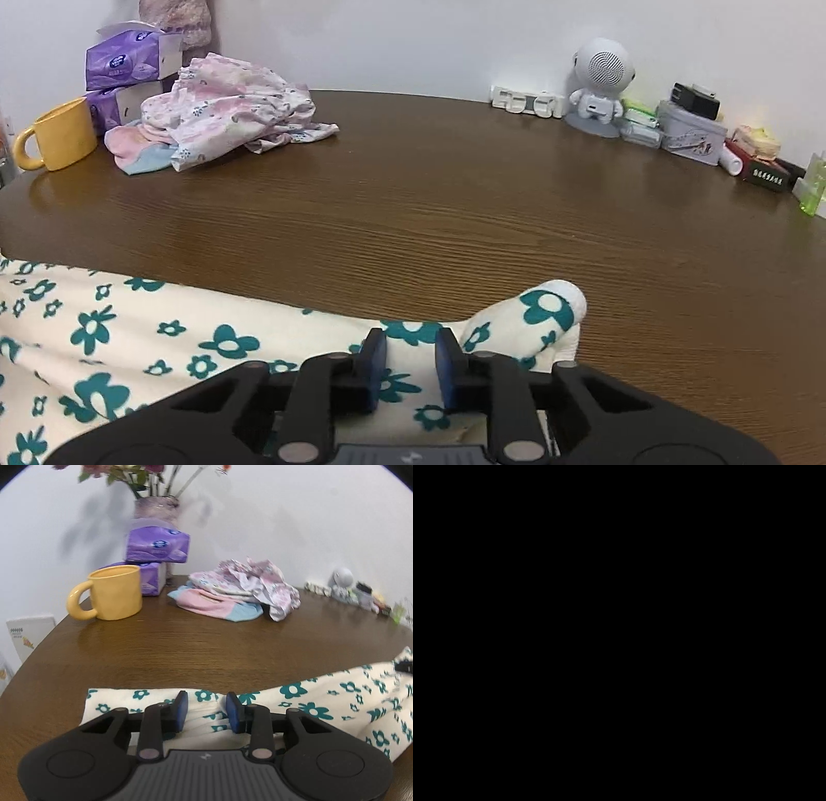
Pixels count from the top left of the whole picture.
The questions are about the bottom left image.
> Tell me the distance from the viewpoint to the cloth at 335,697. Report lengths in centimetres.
16.3 cm.
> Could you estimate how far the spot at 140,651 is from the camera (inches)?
9.3 in.
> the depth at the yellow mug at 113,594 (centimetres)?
27.3 cm.
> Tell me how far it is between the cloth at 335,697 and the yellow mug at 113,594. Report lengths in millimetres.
334 mm.
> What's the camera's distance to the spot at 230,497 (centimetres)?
44.8 cm.
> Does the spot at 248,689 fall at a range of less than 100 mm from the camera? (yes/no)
No.
